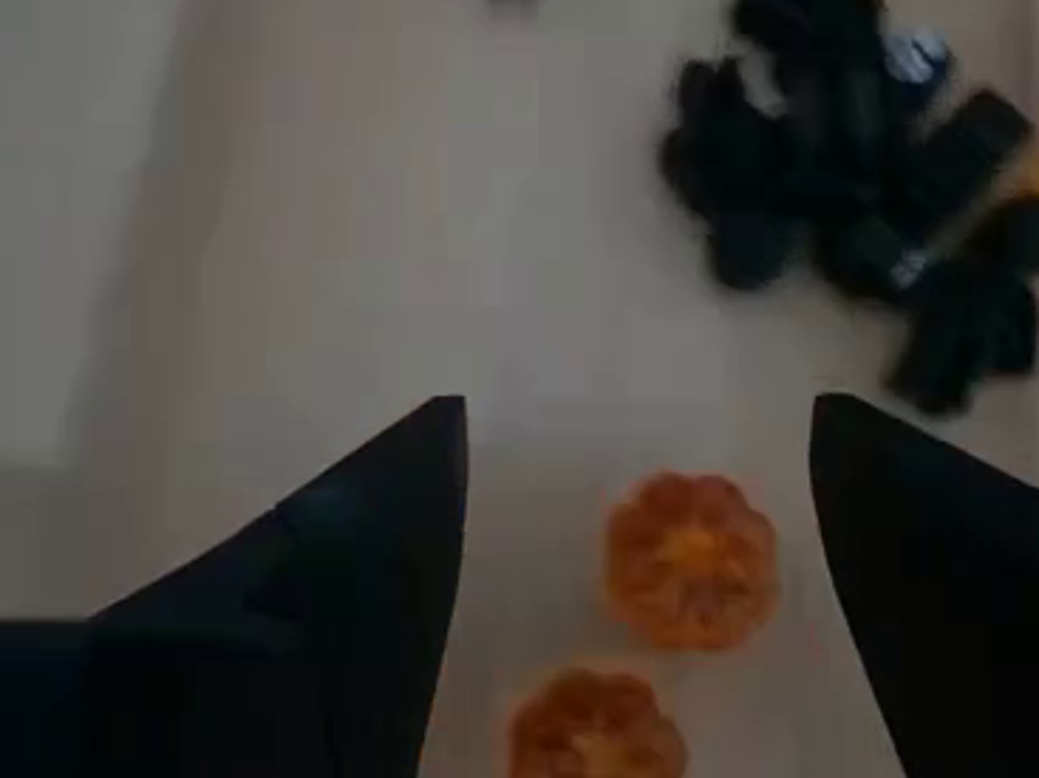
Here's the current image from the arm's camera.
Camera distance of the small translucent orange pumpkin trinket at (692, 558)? 12.0cm.
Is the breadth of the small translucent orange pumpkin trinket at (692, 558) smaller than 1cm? No.
